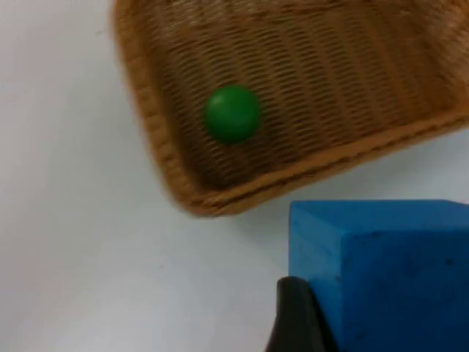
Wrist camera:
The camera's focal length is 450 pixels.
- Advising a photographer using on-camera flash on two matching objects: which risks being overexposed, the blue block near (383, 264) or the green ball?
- The blue block.
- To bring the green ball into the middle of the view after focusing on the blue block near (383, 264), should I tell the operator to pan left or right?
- Left.
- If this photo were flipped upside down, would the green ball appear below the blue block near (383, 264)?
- Yes.
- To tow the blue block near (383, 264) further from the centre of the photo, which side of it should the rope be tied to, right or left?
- Right.
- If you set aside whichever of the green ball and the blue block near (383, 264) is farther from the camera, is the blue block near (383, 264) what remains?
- Yes.
